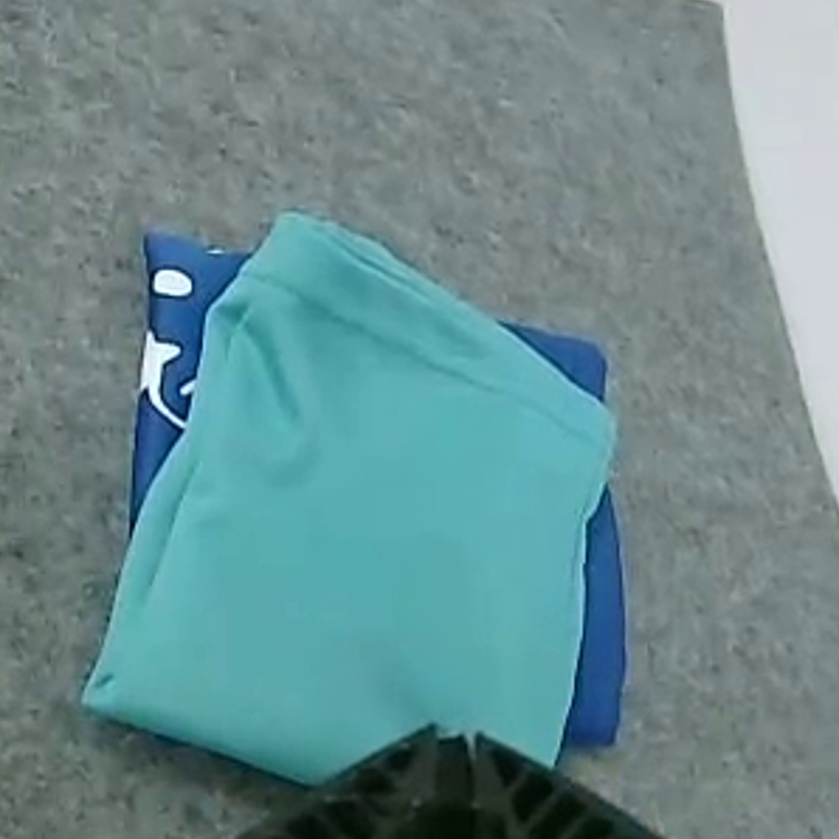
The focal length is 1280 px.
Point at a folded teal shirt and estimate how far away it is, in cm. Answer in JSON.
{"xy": [364, 513], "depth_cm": 38.4}
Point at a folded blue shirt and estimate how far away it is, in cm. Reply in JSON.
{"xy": [595, 601], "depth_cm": 46.3}
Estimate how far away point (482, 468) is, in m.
0.412
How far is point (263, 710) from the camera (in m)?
0.350
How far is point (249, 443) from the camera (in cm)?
36.8
